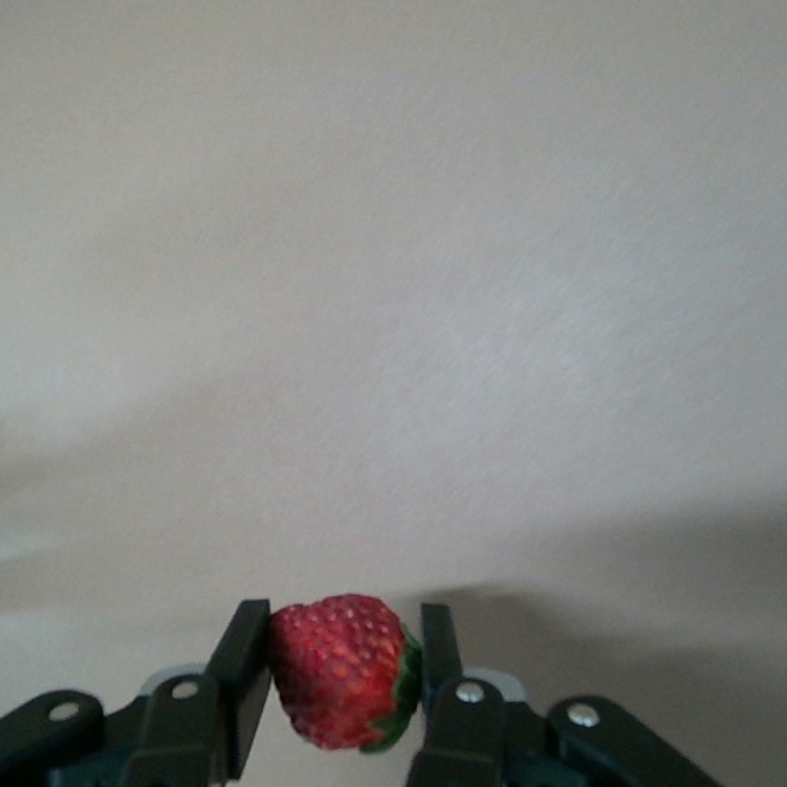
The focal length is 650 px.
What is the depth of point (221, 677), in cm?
12.4
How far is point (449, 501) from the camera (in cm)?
20.8
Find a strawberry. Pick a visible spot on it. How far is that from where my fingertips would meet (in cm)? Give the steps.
Where the fingertips would meet: pixel (348, 640), depth: about 16.4 cm
Strawberry: pixel (344, 657), depth: about 13.3 cm
Forward = object depth - fingertip depth = 13.3 - 16.4 = -3.1 cm
Right of the fingertips: about 0.1 cm
Down from the fingertips: about -0.8 cm
Total distance = sqrt(forward^2 + right^2 + down^2) = sqrt((-3.1)^2 + 0.1^2 + (-0.8)^2) = 3.2 cm
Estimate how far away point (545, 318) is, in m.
0.198
